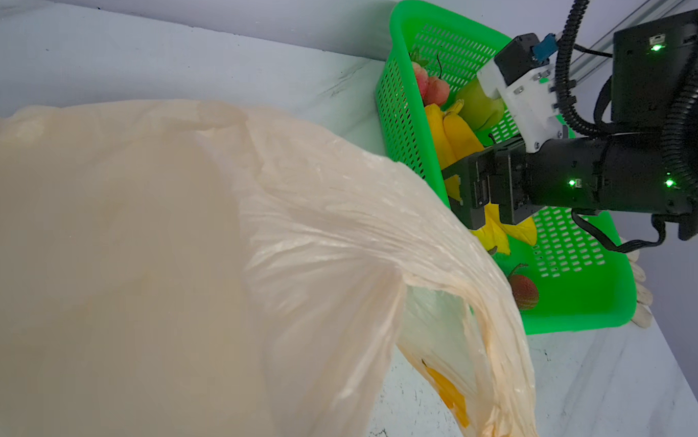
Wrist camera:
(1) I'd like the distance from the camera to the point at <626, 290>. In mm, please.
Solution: 416 millimeters.
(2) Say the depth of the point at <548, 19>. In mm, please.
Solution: 606 millimeters.
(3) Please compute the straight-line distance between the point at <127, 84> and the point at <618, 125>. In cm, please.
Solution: 42 centimeters.
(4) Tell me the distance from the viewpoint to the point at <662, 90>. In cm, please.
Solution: 25 centimeters.
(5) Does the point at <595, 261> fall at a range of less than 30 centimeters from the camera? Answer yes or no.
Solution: No.
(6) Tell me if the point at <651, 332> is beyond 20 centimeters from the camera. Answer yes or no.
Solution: Yes.
